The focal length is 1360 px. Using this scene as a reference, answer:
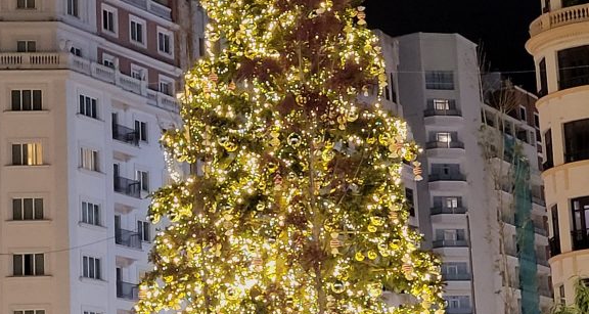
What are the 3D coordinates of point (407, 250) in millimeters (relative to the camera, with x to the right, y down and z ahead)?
(2186, 1800, 26203)

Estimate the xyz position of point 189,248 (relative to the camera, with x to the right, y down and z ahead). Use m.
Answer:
(-2.22, 1.93, 28.70)

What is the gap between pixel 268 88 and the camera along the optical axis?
2686 cm

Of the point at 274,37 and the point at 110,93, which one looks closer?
the point at 274,37

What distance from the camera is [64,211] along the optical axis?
62532mm

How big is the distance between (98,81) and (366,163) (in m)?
41.0

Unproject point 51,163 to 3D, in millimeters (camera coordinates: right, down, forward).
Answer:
(-11324, 286, 63179)

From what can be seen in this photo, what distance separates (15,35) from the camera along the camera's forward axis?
64.9 metres

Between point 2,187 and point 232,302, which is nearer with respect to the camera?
point 232,302

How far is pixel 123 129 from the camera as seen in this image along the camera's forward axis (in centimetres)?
6770

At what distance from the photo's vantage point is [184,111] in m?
29.1

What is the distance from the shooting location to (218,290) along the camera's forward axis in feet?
93.7

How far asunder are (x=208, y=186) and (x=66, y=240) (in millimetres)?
35628

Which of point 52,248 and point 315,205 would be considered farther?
point 52,248

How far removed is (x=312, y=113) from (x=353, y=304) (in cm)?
377

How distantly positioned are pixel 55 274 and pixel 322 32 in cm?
3781

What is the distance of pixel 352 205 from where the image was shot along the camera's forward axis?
1031 inches

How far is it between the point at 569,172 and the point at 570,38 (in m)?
4.71

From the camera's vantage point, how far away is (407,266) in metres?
25.9

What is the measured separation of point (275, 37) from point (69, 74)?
126 ft

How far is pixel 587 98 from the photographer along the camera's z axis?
1826 inches
